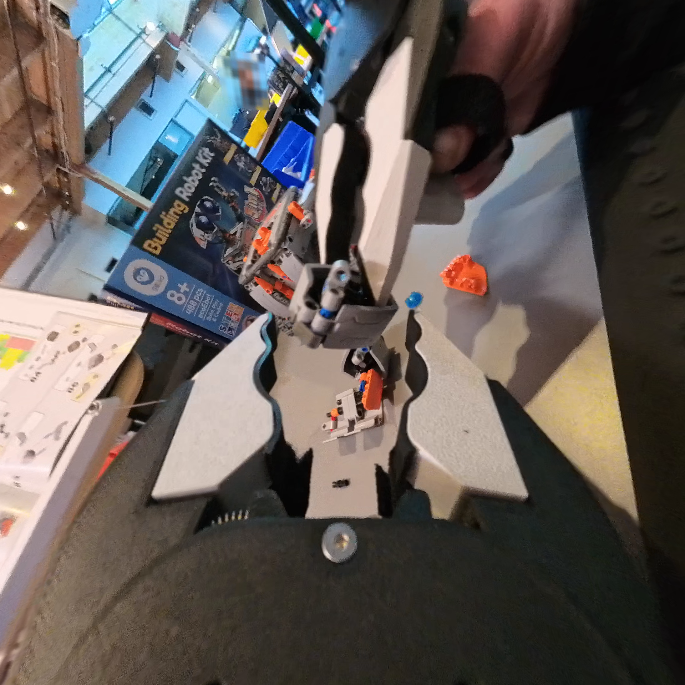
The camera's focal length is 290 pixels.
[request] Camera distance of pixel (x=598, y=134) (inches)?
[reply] Roughly 7.0 inches
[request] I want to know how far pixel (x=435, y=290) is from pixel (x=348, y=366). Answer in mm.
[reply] Roughly 102 millimetres
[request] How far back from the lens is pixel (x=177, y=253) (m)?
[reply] Roughly 0.383 metres
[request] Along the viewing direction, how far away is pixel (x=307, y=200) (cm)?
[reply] Roughly 28.3 centimetres
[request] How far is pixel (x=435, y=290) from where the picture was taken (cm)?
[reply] Roughly 25.3 centimetres
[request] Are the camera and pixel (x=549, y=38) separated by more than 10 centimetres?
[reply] Yes
